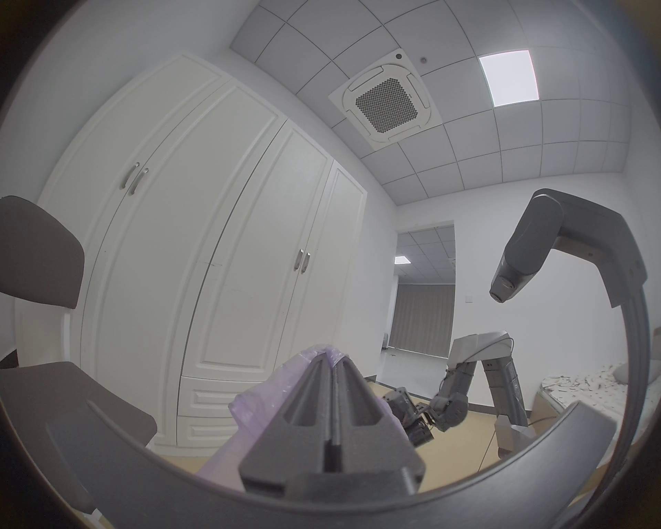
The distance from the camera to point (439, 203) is 2480 mm.
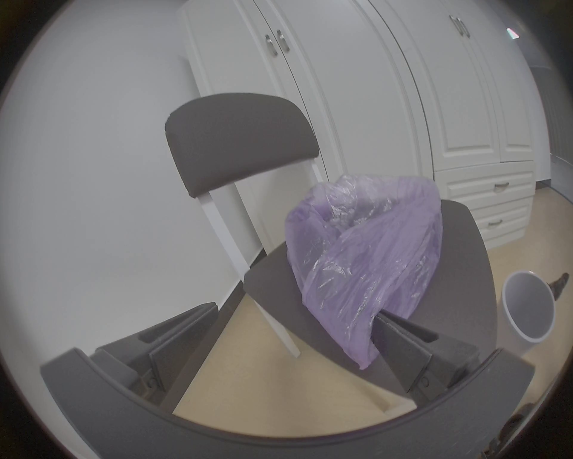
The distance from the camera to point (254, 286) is 254 mm.
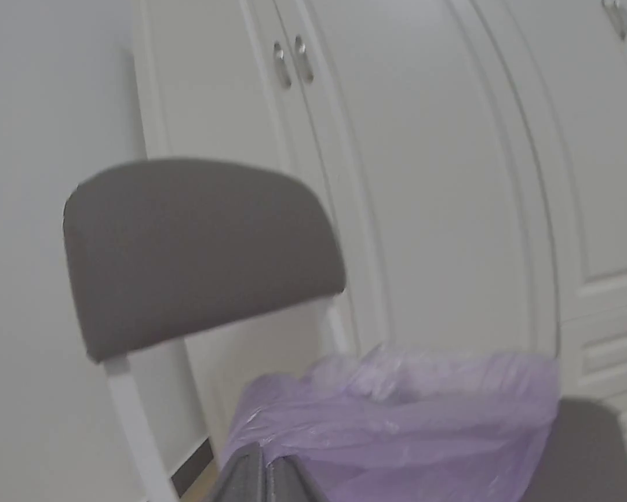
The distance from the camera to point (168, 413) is 760 mm.
